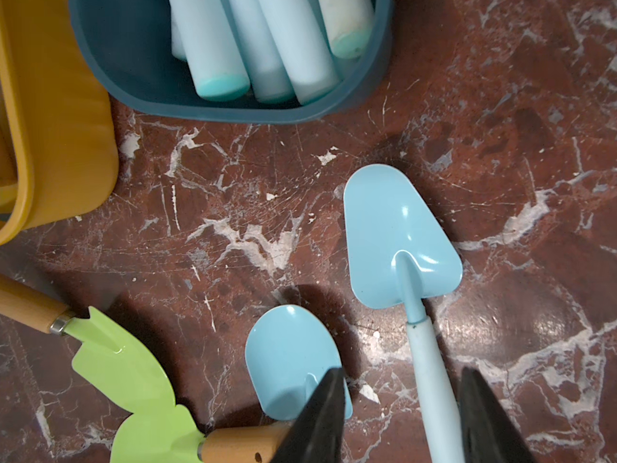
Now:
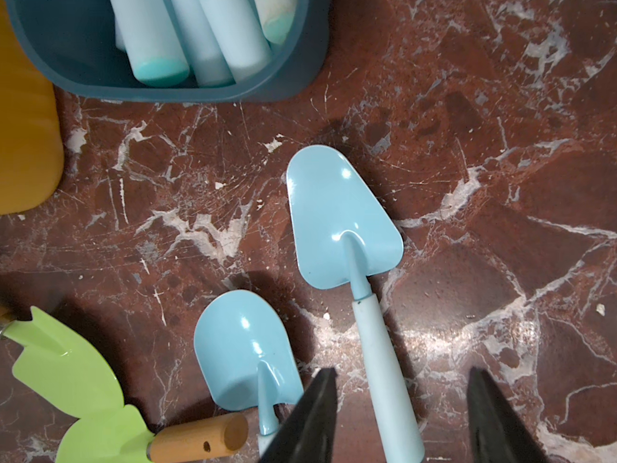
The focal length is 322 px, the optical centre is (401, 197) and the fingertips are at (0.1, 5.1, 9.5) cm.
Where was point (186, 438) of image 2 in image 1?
[238, 446]
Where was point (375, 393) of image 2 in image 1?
[427, 415]
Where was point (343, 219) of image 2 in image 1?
[399, 239]
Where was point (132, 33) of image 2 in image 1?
[195, 48]
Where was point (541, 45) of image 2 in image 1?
out of view
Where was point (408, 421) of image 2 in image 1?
[459, 445]
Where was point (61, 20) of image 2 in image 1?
[119, 29]
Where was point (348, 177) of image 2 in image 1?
[408, 198]
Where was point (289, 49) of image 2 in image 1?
[364, 70]
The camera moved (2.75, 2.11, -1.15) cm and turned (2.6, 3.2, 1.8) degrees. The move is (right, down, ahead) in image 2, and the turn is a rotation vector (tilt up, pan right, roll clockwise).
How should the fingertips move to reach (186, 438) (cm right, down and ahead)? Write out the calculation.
Same point in image 1: (238, 446)
Lens distortion: small
Corrected for the turn = (238, 446) rotated by (-2.6, -3.2, -1.8) degrees = (217, 484)
Disparity in y = 484 - 438 = 46 px
Pixels from centre = 484 - 197 = 287 px
Depth = (focal length × move down - pixels from centre × move ahead) / disparity = (322 × 2.11 - 287 × (-1.15)) / 46 = (679.42 - (-330.05)) / 46 = 1009.47 / 46 = 21.9 cm
Right of the camera ≈ -14.6 cm
Down from the camera ≈ 15.3 cm
Offset = (right, down, depth) - fingertips = (-14.6, 15.3, 21.9) - (0.1, 5.1, 9.5) = (-14.7, 10.2, 12.4) cm
Between the fingers? no
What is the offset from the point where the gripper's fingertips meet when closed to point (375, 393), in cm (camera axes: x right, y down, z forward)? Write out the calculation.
Same point in image 1: (427, 415)
Lens distortion: small
Corrected for the turn = (427, 415) rotated by (-2.6, -3.2, -1.8) degrees = (417, 435)
Disparity in x = 417 - 375 = 42 px
Pixels from centre = 417 - 401 = 16 px
Depth = (focal length × move right - pixels from centre × move ahead) / disparity = (322 × 2.75 - 16 × (-1.15)) / 42 = (885.5 - (-18.4)) / 42 = 903.9 / 42 = 21.5 cm
Right of the camera ≈ -1.7 cm
Down from the camera ≈ 12.2 cm
Offset = (right, down, depth) - fingertips = (-1.7, 12.2, 21.5) - (0.1, 5.1, 9.5) = (-1.8, 7.1, 12.0) cm
Between the fingers? no
